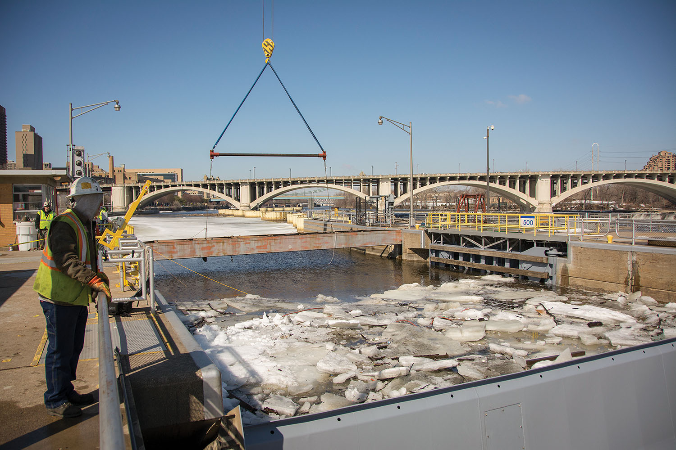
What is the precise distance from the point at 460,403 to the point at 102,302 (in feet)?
10.6

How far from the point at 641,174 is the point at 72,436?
3884 inches

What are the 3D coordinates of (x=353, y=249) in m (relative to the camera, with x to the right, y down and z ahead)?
(1.31, 2.03, 33.59)

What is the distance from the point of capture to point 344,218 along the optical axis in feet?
131

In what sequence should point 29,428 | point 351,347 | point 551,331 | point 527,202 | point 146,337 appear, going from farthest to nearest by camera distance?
point 527,202, point 551,331, point 351,347, point 146,337, point 29,428

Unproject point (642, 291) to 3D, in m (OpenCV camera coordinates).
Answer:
(10.33, 2.27, 13.49)

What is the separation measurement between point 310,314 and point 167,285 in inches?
443

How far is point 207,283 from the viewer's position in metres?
18.7

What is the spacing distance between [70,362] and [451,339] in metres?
6.21

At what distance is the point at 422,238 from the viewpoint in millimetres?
24312

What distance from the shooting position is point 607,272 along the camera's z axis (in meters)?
14.6

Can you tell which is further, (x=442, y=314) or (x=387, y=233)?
(x=387, y=233)

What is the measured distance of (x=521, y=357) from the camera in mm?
6680

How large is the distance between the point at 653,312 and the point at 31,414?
12.8 metres

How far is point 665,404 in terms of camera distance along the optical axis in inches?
187

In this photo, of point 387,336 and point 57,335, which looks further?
point 387,336

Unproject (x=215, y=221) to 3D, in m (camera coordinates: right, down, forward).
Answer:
(-20.14, -0.55, 65.31)

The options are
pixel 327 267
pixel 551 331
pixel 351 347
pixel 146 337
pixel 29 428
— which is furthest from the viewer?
pixel 327 267

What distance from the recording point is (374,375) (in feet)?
18.9

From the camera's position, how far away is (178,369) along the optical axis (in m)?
3.50

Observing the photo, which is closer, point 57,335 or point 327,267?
point 57,335

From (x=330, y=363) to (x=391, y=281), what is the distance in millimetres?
13149

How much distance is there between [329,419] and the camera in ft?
11.1
